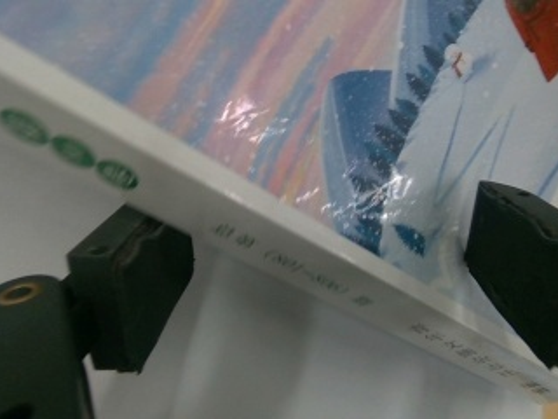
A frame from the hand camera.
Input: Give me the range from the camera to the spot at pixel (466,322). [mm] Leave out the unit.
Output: 85
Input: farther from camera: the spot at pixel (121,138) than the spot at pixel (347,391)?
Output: no
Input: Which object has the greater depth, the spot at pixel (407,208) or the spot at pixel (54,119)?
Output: spot at pixel (407,208)
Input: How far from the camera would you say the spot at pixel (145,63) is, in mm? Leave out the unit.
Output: 81
